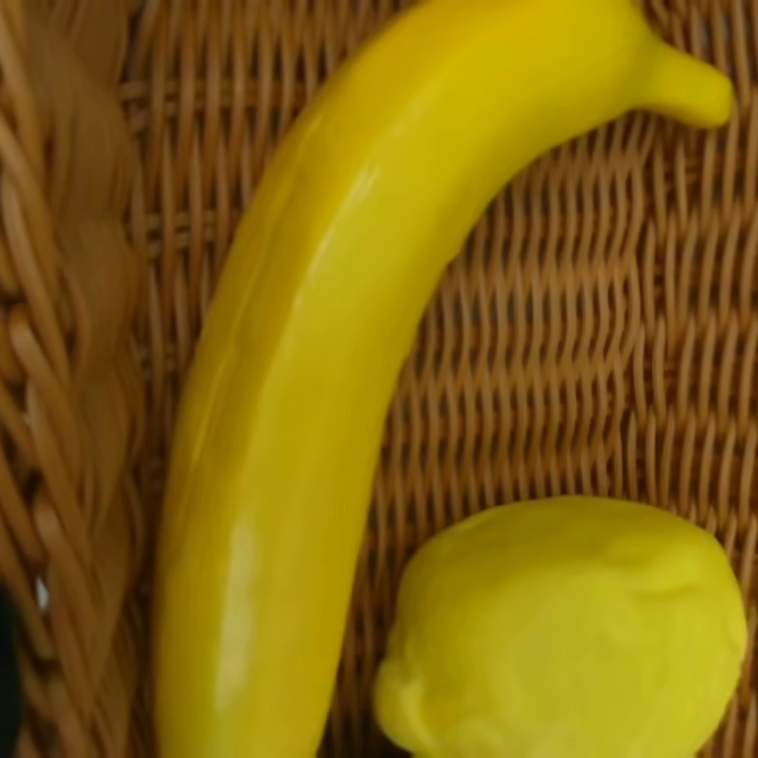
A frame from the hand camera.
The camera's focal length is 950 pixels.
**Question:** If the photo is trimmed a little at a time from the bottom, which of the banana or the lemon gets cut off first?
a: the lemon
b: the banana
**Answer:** a

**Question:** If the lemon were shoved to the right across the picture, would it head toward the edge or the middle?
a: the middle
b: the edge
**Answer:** b

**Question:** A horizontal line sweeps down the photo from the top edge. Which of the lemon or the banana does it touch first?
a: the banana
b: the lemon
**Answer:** a

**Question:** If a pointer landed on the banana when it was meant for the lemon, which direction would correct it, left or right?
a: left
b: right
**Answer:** b

